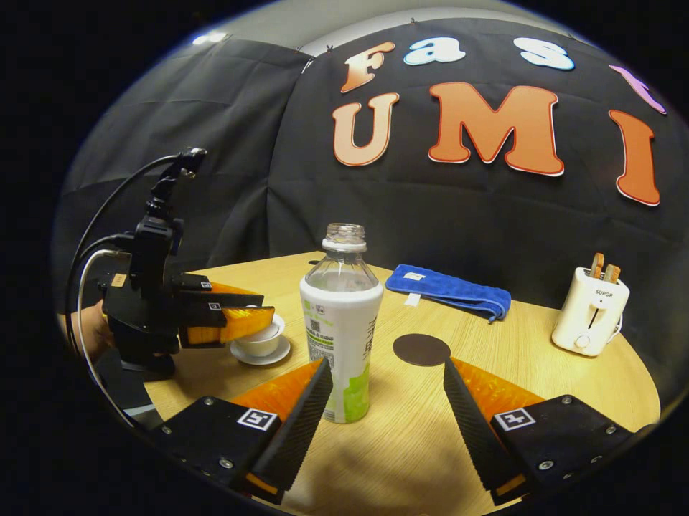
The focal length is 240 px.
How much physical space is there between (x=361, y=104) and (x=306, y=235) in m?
0.581

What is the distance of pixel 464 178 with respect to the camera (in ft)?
1.596

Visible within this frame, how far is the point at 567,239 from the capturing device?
336mm

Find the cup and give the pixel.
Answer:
[260, 344]

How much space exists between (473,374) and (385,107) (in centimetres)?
75.8

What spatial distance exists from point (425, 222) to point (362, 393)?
20.64 inches

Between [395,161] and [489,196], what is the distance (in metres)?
0.281

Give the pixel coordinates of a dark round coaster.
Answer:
(420, 350)

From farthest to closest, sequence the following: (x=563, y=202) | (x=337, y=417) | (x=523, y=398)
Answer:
1. (x=563, y=202)
2. (x=337, y=417)
3. (x=523, y=398)

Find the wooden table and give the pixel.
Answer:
(413, 444)

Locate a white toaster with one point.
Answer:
(590, 311)

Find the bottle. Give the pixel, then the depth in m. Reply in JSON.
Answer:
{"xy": [341, 322], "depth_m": 0.138}

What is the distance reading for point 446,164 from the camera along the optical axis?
0.504 m

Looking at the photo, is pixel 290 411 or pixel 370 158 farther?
pixel 370 158

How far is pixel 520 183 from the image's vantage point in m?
0.396

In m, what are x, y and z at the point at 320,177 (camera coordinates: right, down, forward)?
(-0.095, -0.324, 0.775)

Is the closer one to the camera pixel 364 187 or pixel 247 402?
pixel 247 402

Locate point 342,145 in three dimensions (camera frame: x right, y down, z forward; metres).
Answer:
(-0.022, -0.423, 0.687)

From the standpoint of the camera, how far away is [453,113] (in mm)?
442

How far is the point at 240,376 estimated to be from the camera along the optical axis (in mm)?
236

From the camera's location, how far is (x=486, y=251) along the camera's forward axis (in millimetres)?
494

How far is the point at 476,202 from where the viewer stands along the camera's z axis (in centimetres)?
48.6

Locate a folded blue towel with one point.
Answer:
[450,289]
